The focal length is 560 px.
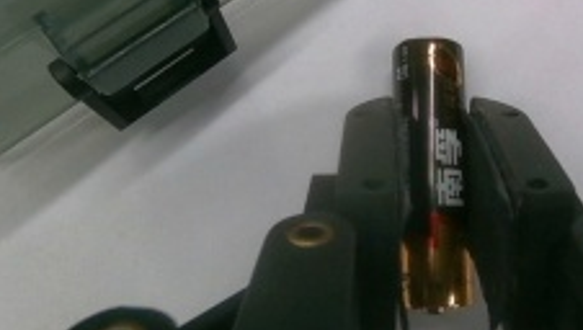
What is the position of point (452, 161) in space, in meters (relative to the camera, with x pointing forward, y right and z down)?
(0.091, 0.027, -0.001)

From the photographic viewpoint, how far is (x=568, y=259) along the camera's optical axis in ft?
0.220

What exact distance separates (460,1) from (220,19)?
0.179ft

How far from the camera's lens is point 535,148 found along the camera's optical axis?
7.8 centimetres

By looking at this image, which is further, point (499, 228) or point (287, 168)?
point (287, 168)

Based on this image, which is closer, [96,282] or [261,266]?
[261,266]

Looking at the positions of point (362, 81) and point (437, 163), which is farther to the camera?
point (362, 81)

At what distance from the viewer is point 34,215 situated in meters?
0.114

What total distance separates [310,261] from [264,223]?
0.046 meters

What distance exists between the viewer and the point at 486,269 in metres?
0.082

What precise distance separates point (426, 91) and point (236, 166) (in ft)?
0.139

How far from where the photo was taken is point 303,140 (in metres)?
0.115

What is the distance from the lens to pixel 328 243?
0.070 metres

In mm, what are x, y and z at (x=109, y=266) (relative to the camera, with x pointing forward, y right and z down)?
(113, -33, 19)

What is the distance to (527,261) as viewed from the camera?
0.233 feet

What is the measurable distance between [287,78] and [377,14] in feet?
0.080

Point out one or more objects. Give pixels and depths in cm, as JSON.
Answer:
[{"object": "black latch", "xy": [143, 60], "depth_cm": 9.2}]

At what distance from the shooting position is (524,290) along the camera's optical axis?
0.238 ft
